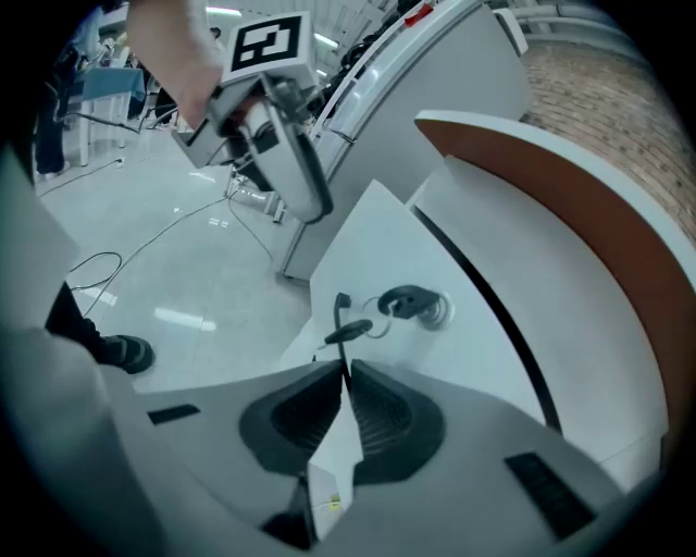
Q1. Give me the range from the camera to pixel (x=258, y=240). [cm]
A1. Around 88.3 centimetres.

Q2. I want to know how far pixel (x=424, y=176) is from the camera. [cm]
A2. 55.7 centimetres from the camera.

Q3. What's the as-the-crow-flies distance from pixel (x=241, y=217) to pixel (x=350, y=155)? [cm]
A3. approx 84.9 centimetres

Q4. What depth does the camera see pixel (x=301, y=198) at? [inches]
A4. Somewhere near 4.8 inches.

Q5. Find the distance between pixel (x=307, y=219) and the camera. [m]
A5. Somewhere near 0.133 metres.

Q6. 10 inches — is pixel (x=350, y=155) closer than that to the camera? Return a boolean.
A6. false

